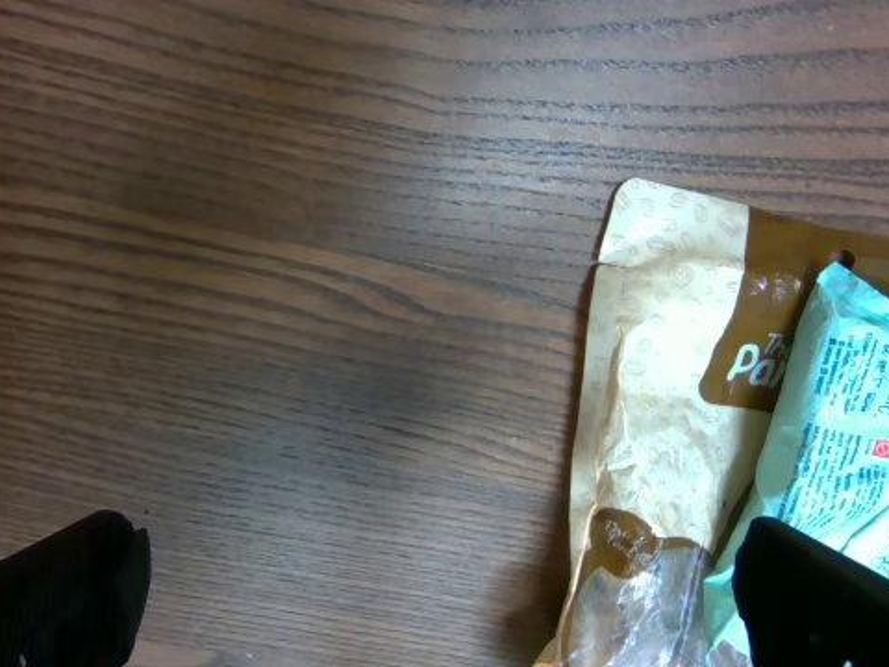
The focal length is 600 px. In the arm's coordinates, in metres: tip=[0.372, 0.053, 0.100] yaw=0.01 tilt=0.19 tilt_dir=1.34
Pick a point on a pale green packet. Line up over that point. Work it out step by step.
Pale green packet: pixel (888, 462)
Spot straight below the gripper: (408, 350)
Error right in the picture: about 0.140 m
Error up in the picture: about -0.023 m
Picture right, in the arm's axes = (cos(yaw), sin(yaw)) = (cos(0.01), sin(0.01)) = (1.000, 0.010)
Picture up, in the arm's axes = (-sin(yaw), cos(yaw)) = (-0.010, 1.000)
Move = error right * picture right + error up * picture up = 0.140 * (1.000, 0.010) + (-0.023) * (-0.010, 1.000) = (0.140, -0.022) m
Goal = tip + move = (0.372, 0.053) + (0.140, -0.022) = (0.512, 0.031) m
Length of the move = sqrt(0.140^2 + (-0.022)^2) = 0.142 m
Lined up to begin with (within 0.02 m)? 0.142 >= 0.02, so no
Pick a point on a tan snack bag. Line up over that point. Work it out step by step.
Tan snack bag: pixel (710, 267)
Spot straight below the gripper: (408, 350)
Error right in the picture: about 0.094 m
Error up in the picture: about 0.029 m
Picture right, in the arm's axes = (cos(yaw), sin(yaw)) = (cos(0.01), sin(0.01)) = (1.000, 0.010)
Picture up, in the arm's axes = (-sin(yaw), cos(yaw)) = (-0.010, 1.000)
Move = error right * picture right + error up * picture up = 0.094 * (1.000, 0.010) + 0.029 * (-0.010, 1.000) = (0.094, 0.030) m
Goal = tip + move = (0.372, 0.053) + (0.094, 0.030) = (0.466, 0.083) m
Length of the move = sqrt(0.094^2 + 0.030^2) = 0.099 m
Lined up to begin with (within 0.02 m)? 0.099 >= 0.02, so no
